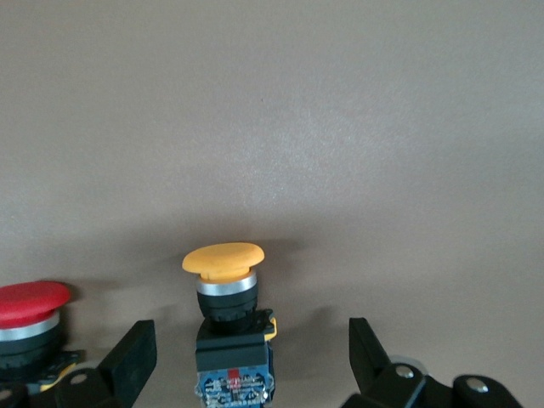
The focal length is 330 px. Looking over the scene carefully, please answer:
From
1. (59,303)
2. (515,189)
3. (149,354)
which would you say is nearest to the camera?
(149,354)

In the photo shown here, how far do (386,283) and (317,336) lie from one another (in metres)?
0.048

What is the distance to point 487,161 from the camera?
182mm

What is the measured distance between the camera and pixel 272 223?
18.0 centimetres

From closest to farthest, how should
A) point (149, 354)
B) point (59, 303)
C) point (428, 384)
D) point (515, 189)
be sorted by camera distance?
point (428, 384)
point (149, 354)
point (59, 303)
point (515, 189)

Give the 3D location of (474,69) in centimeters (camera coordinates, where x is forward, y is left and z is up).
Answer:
(18.0, -11.1, 7.5)

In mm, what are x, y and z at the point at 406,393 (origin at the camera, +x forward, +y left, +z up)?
(94, -38, -54)

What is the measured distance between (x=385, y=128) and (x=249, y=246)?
0.098m

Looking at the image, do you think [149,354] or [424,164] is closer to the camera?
[149,354]

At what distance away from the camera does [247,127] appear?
17.8 centimetres

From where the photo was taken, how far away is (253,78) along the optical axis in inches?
6.98

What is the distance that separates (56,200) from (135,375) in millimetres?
106

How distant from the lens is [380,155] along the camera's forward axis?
0.181m

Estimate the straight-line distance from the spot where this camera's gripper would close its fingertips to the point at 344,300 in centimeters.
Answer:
5.4

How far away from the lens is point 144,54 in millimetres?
175

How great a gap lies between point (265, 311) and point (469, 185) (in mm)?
133

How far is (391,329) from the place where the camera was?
0.184 m

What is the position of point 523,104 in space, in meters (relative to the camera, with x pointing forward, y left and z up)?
(0.182, -0.139, 0.057)

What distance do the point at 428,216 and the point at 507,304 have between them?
0.069 m

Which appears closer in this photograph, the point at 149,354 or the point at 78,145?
the point at 149,354

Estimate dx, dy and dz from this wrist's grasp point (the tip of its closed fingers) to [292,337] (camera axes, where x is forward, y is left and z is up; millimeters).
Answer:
(20, -21, -14)

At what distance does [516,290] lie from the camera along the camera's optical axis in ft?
0.608

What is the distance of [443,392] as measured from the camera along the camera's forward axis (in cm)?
10.1

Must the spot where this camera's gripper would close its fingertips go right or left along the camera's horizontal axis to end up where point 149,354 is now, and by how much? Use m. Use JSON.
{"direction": "left", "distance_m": 0.044}

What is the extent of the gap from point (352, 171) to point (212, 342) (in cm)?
11.4

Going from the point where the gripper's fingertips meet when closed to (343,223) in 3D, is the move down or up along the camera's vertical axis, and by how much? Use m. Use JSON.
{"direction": "up", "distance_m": 0.049}

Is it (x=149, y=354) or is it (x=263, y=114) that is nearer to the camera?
(x=149, y=354)
